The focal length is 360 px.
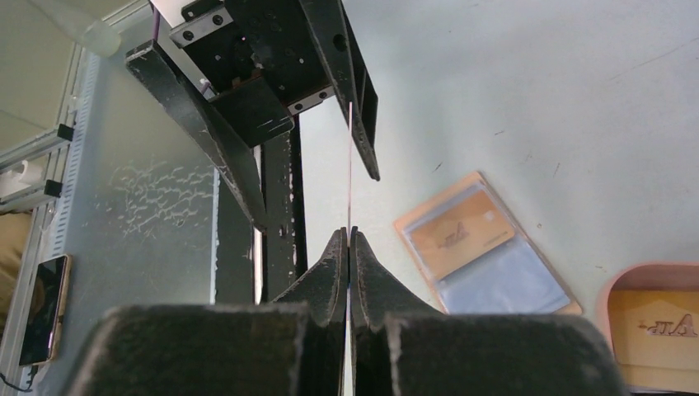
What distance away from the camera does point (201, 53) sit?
21.7 cm

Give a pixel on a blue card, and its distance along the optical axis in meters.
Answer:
[504, 276], 0.326 meters

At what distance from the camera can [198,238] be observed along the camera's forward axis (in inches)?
19.25

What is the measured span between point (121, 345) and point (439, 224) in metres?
0.347

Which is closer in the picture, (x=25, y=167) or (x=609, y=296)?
(x=609, y=296)

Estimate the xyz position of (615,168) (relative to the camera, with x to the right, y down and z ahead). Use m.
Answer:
(0.238, -0.027, 0.319)

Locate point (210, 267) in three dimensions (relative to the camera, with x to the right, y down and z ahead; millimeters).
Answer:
(-187, 91, 466)

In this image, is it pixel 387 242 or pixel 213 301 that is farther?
pixel 213 301

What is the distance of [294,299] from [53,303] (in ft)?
2.208

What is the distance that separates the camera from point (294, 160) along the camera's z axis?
0.471m

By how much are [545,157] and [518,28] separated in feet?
0.526

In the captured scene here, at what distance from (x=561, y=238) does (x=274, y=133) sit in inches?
10.53

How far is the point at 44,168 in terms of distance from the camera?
719 millimetres

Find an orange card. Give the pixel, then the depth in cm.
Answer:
(453, 235), 35.0 cm

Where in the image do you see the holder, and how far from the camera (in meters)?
(482, 247), 0.337 meters

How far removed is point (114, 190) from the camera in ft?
1.972

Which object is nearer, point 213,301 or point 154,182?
point 213,301

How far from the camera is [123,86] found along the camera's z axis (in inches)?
27.33

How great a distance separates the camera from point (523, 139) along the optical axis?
1.180 feet

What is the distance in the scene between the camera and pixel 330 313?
69mm
